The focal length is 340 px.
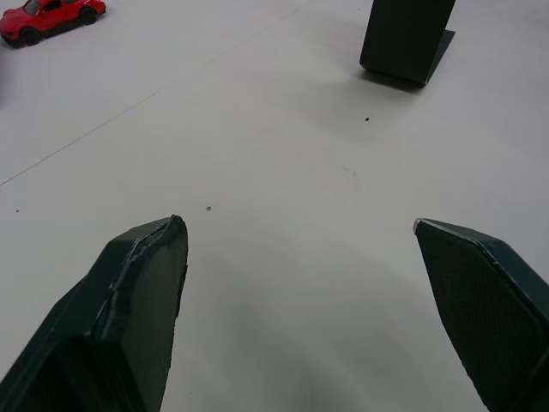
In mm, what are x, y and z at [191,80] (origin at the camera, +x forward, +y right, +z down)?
(281, -64, -102)

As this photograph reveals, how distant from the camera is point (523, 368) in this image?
59 mm

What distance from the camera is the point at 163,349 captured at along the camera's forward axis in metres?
0.073

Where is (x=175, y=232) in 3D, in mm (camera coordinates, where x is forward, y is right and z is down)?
(86, -24, 7)

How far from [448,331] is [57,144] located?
25.9cm

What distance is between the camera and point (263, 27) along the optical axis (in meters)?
0.333

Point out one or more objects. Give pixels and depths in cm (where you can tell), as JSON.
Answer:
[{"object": "stand", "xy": [405, 39]}, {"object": "toy car", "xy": [47, 17], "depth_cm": 33.1}]

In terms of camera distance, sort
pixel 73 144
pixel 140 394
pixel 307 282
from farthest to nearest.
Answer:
1. pixel 73 144
2. pixel 307 282
3. pixel 140 394

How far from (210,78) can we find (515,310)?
0.878ft

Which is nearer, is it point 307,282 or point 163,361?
point 163,361

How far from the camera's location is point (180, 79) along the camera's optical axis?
283mm

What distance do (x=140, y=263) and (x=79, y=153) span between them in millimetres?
202

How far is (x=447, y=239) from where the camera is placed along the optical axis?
82 millimetres

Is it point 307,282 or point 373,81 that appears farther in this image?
point 373,81

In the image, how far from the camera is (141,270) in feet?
0.210

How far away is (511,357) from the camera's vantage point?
62 mm

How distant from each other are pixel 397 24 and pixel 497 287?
8.48 inches

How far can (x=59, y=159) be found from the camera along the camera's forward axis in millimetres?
229
